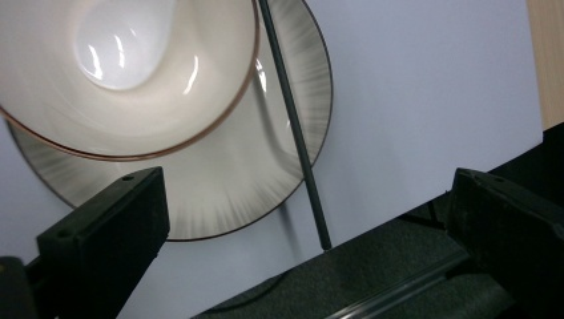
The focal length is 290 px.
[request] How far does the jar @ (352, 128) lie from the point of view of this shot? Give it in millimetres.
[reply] not visible
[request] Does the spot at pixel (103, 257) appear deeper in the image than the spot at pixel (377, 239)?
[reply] no
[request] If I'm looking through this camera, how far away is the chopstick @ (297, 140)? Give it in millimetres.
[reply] 184 millimeters
